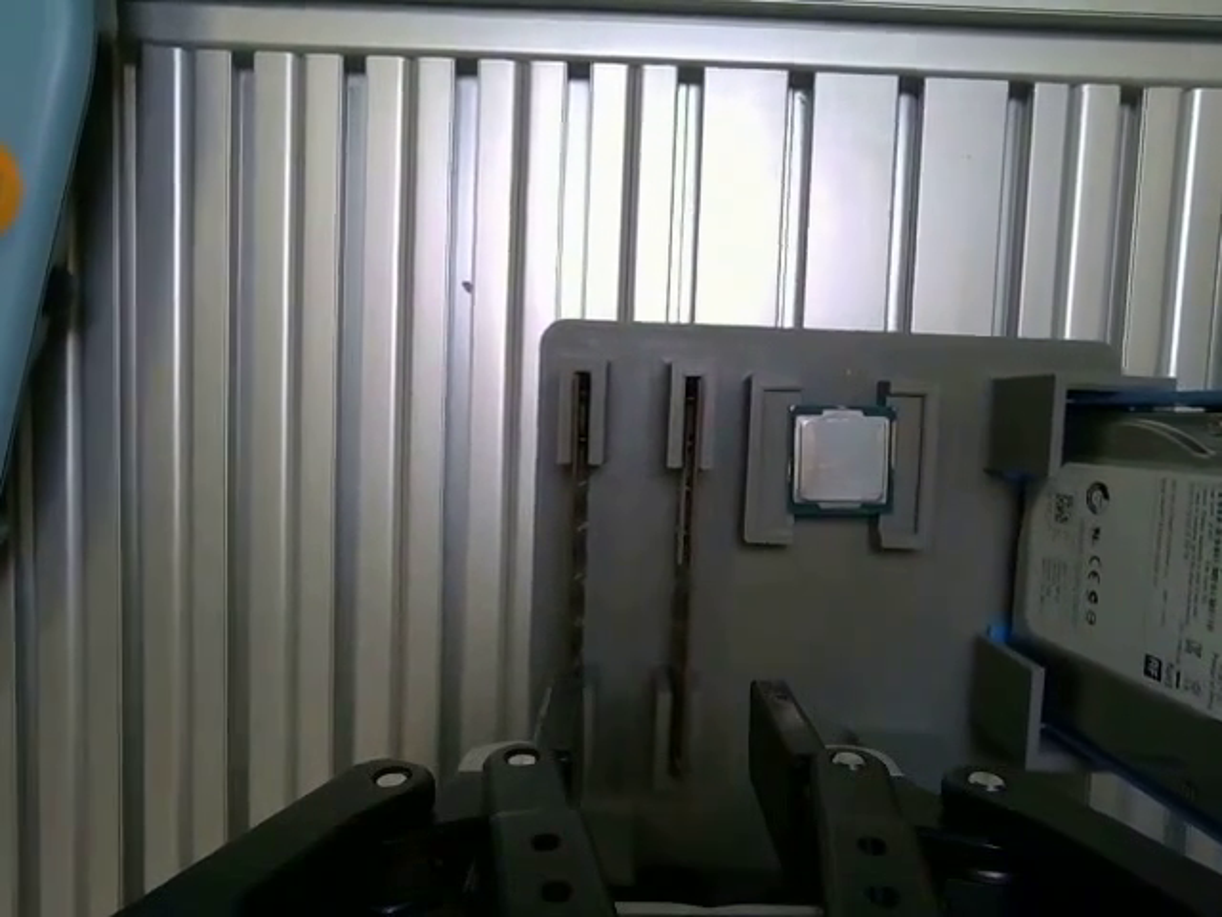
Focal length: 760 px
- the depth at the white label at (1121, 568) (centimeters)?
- 21.3 centimeters from the camera.
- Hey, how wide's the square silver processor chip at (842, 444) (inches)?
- About 1.3 inches across.
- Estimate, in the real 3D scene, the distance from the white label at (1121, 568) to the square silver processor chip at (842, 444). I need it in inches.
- Looks like 3.4 inches.
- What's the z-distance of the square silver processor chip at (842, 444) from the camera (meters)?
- Its depth is about 0.255 meters.
